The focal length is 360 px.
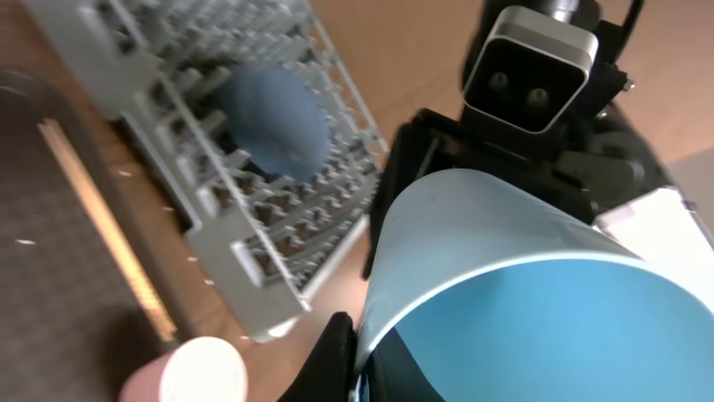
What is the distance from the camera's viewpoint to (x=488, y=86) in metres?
0.165

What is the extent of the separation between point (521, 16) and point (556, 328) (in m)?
0.122

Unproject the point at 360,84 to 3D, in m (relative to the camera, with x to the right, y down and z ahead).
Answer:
(0.002, -0.300, 0.926)

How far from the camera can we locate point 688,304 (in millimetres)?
76

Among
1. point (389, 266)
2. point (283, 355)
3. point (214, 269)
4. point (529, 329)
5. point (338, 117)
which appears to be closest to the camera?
point (389, 266)

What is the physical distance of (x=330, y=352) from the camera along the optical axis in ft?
0.229

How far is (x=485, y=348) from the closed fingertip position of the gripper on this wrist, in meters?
0.052

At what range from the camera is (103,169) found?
0.372m

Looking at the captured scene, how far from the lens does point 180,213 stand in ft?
1.417

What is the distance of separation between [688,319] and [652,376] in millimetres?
18

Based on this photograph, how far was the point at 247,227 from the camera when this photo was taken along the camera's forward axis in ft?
1.299

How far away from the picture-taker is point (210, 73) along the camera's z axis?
18.80 inches

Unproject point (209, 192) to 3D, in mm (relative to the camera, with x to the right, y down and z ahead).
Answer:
(-169, -10, 405)

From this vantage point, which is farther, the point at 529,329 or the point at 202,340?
the point at 202,340

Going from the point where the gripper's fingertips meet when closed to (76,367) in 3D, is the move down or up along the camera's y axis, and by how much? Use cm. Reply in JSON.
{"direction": "down", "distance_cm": 10.4}

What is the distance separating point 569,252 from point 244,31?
24.89 inches

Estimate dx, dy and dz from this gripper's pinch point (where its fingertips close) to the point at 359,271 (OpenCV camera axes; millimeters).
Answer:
(1, 107, 633)

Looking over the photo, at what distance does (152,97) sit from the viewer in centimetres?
38.5

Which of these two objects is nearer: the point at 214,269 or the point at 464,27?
the point at 214,269

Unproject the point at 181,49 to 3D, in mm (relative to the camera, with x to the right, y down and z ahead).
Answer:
(-235, -200, 473)

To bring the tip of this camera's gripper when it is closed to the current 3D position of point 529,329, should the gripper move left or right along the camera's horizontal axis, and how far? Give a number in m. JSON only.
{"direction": "right", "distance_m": 0.056}

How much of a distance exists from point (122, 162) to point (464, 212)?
0.424 m

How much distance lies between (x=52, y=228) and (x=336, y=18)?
0.767 meters

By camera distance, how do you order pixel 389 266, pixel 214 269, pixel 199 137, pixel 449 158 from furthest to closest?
pixel 214 269, pixel 199 137, pixel 449 158, pixel 389 266

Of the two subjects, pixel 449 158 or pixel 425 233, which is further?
pixel 449 158

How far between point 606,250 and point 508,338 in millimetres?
65

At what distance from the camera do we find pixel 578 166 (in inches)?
9.10
